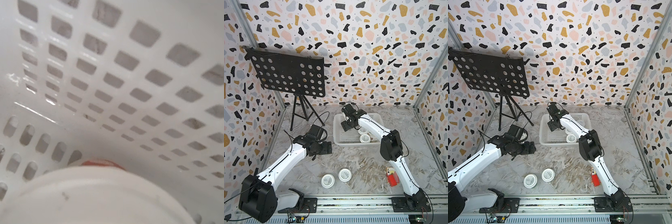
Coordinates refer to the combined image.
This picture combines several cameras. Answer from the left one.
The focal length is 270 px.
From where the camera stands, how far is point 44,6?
7.2cm

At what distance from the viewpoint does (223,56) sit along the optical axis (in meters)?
0.064

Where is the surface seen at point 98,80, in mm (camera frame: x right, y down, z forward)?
(-5, -10, 96)

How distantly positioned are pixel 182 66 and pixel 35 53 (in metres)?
0.052

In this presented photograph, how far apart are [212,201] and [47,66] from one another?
115mm

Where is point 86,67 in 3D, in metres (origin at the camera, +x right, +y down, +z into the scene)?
(-0.009, -0.014, 0.094)

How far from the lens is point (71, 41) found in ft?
0.270

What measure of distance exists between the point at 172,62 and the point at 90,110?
5.8cm

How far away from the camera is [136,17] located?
0.065 meters

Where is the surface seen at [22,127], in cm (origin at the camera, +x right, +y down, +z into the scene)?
(-4.9, 0.8, 14.3)

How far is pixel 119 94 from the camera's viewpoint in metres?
0.100

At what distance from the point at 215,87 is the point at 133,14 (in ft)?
0.095

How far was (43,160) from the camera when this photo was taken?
14.3 cm

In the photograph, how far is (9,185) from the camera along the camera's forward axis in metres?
0.139

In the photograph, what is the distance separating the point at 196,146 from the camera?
115mm

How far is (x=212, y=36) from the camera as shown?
0.200ft

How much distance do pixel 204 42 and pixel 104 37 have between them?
0.025 metres

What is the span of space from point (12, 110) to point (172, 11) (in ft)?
0.358
